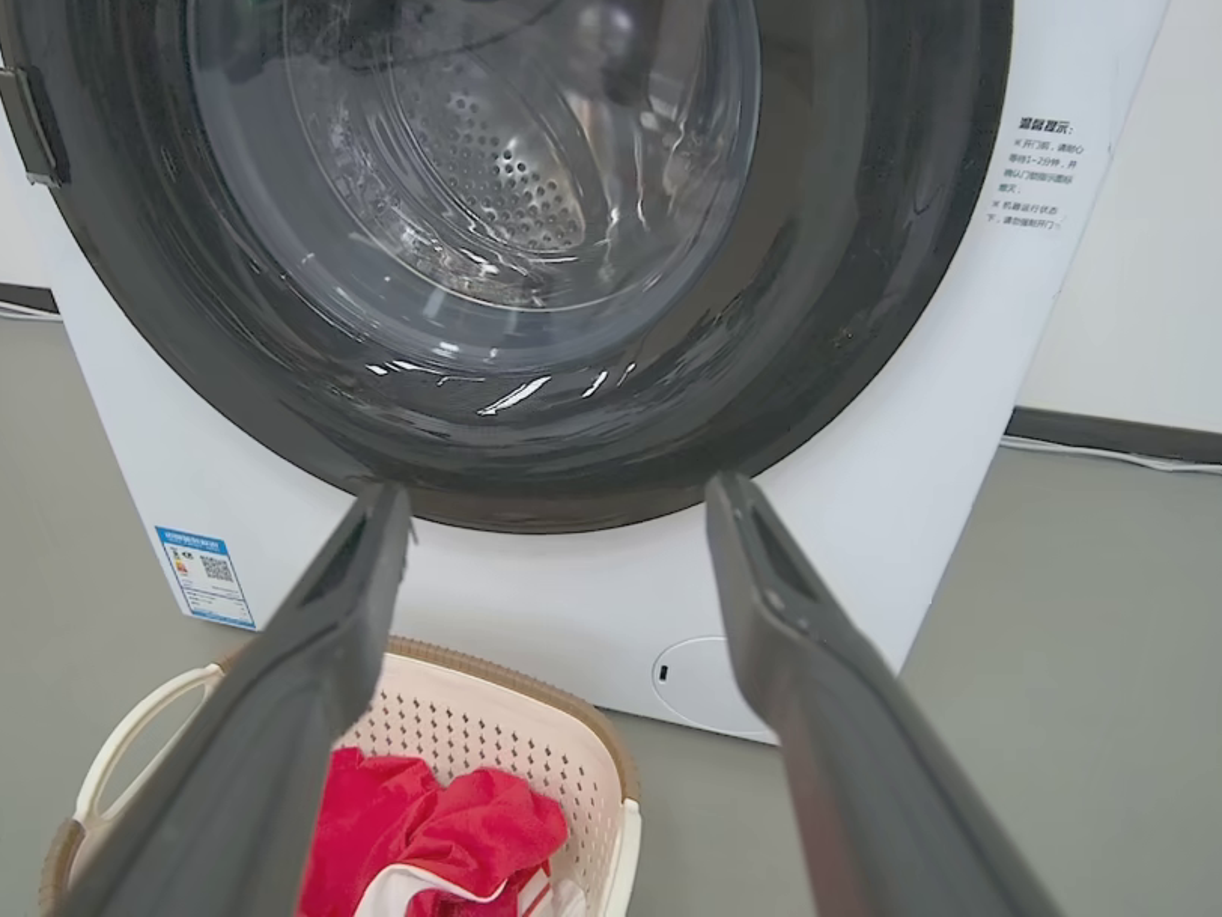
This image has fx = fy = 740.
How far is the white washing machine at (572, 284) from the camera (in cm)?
43.5
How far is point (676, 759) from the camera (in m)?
0.57
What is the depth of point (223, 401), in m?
0.47
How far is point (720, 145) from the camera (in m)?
0.35
